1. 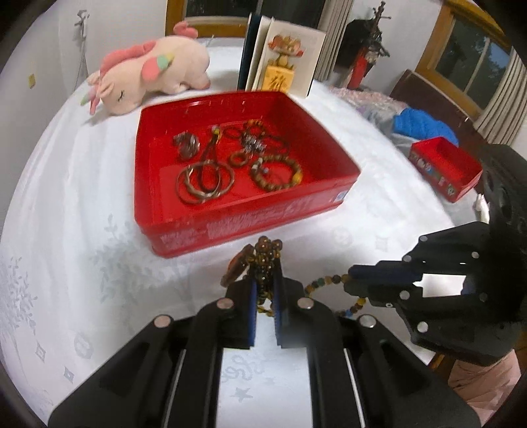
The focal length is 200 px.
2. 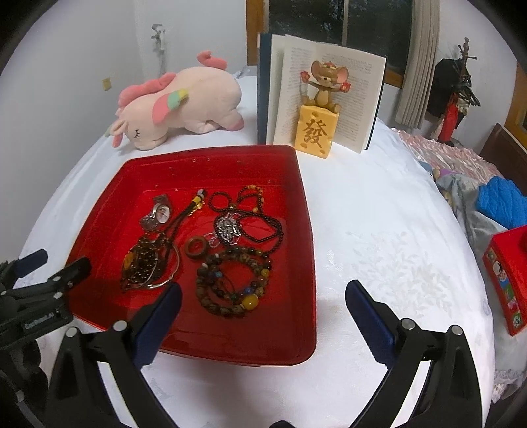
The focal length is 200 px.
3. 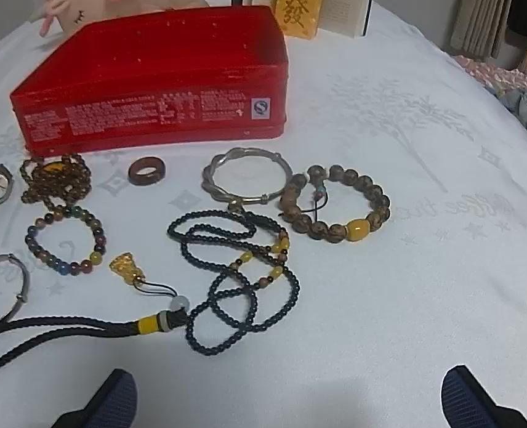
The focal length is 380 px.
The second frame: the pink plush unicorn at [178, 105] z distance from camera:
31 centimetres
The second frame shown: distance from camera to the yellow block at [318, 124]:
31 centimetres
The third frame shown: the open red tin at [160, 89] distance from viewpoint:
28 centimetres
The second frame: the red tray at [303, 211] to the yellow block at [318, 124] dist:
21 centimetres
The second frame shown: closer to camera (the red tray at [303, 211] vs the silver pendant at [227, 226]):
The red tray
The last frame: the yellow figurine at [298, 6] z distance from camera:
53 centimetres
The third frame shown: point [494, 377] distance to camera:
17 centimetres
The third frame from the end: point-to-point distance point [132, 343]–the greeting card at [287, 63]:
53 centimetres
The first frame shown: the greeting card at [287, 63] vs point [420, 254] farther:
The greeting card at [287, 63]
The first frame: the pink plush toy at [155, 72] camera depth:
28 centimetres
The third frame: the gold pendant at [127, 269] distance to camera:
22 centimetres
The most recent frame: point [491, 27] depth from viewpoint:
177 centimetres
